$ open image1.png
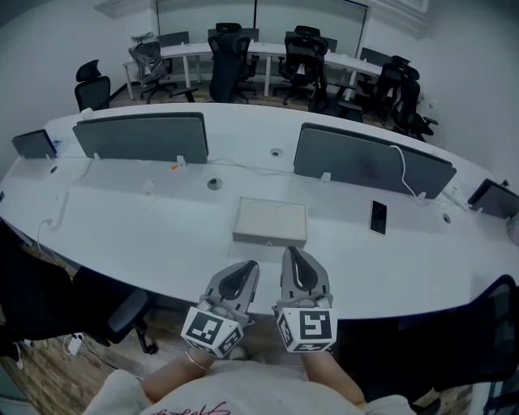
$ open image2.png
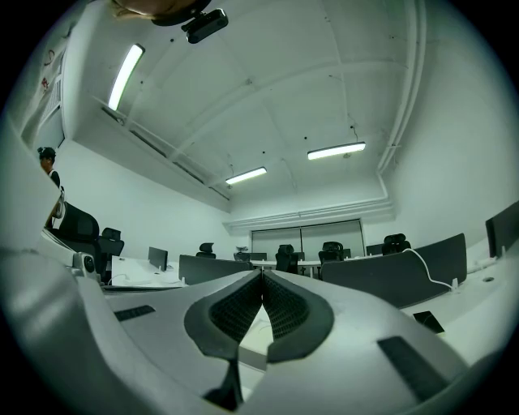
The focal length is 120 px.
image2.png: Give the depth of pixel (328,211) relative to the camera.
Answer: 10.3 ft
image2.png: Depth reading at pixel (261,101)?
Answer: 6.1 ft
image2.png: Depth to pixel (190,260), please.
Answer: 3.2 ft
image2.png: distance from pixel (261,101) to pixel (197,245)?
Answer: 13.4 ft
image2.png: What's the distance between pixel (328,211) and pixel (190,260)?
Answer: 10.9 ft
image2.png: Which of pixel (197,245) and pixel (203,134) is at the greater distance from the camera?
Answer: pixel (197,245)
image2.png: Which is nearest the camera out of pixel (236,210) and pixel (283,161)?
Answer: pixel (283,161)
